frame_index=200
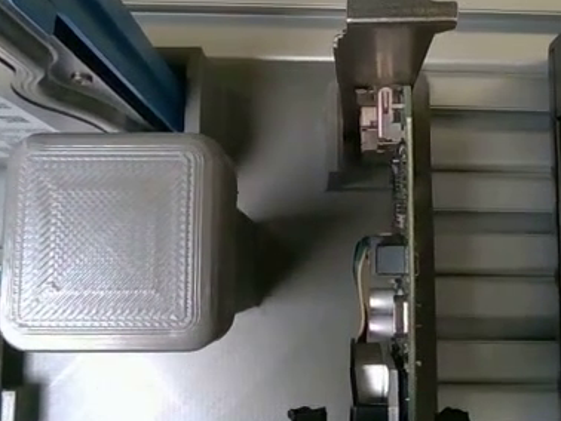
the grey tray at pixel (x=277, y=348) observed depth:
213 mm
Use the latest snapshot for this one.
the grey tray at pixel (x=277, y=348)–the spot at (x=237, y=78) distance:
104 mm
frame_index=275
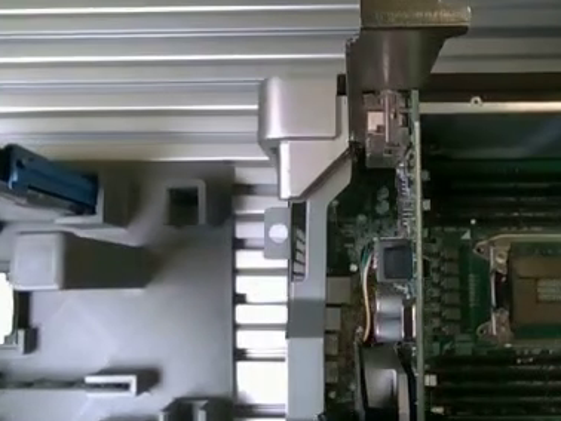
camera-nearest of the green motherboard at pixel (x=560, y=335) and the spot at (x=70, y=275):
the spot at (x=70, y=275)
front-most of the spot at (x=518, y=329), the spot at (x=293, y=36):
the spot at (x=518, y=329)
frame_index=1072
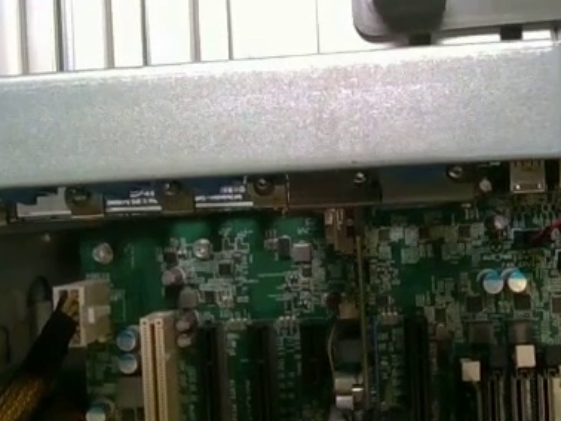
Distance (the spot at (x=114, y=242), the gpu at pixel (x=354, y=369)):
123 mm
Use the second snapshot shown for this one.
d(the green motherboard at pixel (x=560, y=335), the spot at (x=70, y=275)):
309 mm
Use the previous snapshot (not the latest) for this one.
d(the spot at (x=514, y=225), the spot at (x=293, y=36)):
218 mm
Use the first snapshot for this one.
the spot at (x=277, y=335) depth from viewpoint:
214 mm
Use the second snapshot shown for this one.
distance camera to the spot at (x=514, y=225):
393 mm
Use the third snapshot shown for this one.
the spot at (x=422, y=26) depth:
245 mm
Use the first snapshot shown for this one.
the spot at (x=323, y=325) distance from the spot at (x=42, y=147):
150 mm
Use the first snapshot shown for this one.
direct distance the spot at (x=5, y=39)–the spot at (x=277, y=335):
139 mm
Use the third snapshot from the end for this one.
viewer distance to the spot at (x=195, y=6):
236 mm
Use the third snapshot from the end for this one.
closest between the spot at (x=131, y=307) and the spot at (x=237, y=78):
the spot at (x=131, y=307)
